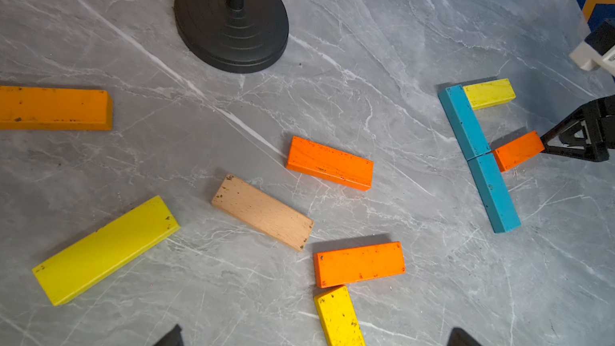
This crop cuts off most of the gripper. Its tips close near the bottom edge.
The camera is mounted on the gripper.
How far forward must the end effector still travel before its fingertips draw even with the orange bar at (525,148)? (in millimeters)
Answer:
284 millimeters.
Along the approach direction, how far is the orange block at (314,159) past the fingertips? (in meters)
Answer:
Something like 0.187 meters.
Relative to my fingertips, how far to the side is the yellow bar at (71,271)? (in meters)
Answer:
Maybe 0.173 meters to the left.
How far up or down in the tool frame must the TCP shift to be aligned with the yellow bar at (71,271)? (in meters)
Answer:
The up/down offset of the yellow bar at (71,271) from the tool axis, in the gripper's frame, is 0.045 meters down.
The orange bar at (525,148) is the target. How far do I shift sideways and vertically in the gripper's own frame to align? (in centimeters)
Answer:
Move the gripper 27.8 centimeters to the right and 2.7 centimeters down.
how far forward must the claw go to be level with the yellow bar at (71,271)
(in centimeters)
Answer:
Approximately 8.3 centimeters.
